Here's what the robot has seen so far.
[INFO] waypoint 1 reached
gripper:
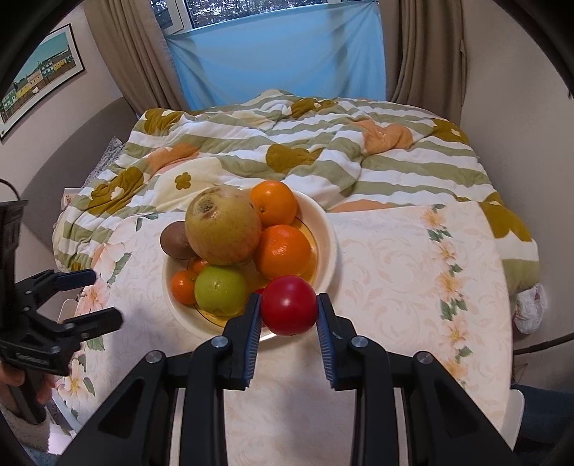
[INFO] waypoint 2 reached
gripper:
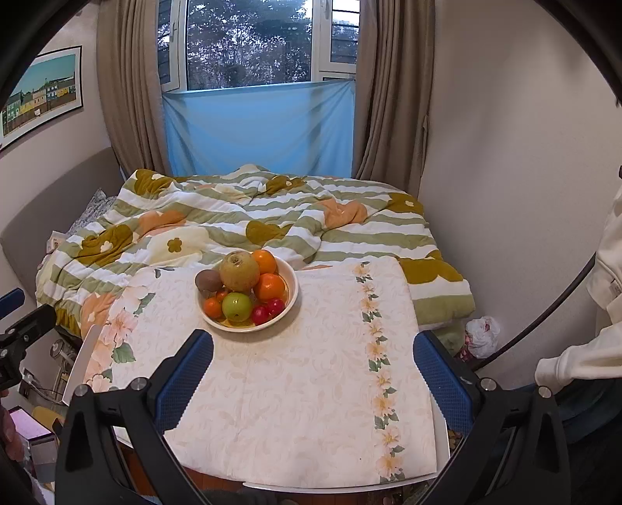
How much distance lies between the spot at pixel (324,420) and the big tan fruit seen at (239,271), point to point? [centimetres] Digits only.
26.9
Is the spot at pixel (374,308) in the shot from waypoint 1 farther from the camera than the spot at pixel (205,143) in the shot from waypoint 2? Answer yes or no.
No
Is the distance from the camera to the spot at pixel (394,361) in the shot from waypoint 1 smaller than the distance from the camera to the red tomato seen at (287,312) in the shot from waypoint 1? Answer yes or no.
Yes
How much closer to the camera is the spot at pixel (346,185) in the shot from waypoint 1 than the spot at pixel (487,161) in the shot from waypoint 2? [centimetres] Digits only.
14.4
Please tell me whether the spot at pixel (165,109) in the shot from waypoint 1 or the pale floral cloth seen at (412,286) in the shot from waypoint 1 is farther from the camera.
spot at pixel (165,109) in the shot from waypoint 1
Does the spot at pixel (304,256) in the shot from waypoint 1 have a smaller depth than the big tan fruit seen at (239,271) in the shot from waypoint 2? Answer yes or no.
Yes
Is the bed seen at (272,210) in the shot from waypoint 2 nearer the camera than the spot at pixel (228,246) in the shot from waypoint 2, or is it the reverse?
spot at pixel (228,246) in the shot from waypoint 2
